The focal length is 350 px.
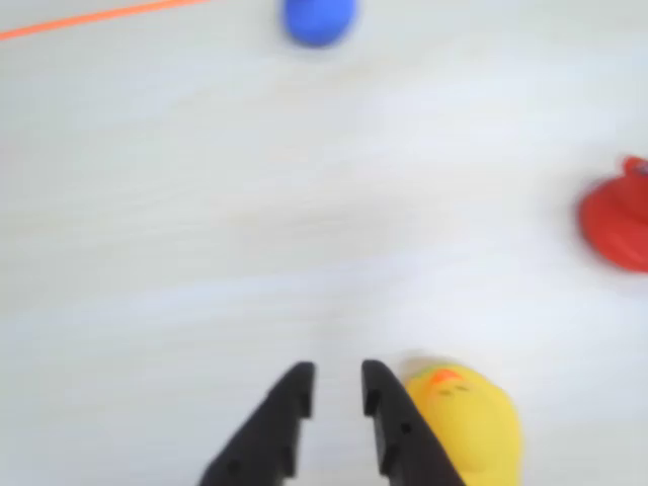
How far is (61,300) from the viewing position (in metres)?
0.24

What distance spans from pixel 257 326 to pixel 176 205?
0.363 feet

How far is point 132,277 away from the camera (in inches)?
9.31

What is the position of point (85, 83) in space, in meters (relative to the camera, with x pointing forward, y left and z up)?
(0.304, 0.181, 0.158)

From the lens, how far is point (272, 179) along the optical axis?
0.834 ft

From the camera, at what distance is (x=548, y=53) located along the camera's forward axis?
0.27 m

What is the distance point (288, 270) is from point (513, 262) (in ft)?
0.45

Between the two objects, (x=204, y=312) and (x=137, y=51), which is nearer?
(x=204, y=312)

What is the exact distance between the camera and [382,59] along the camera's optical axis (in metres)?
0.29

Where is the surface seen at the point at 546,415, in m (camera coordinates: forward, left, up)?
(0.180, -0.128, -0.077)

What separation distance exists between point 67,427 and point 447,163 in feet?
0.95

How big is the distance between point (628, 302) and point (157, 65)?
37.7 cm

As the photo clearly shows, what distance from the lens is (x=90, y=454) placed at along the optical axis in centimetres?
19.7

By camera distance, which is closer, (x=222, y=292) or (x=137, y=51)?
(x=222, y=292)

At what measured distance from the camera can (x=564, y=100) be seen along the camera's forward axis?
25.0 centimetres

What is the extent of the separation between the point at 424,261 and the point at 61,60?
1.178ft

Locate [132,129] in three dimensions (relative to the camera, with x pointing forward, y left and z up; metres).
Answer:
(0.285, 0.132, 0.111)

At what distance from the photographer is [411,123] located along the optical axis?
260 millimetres

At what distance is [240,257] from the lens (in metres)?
0.23

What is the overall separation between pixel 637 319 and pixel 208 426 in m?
0.24

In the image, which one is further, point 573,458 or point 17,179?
point 17,179
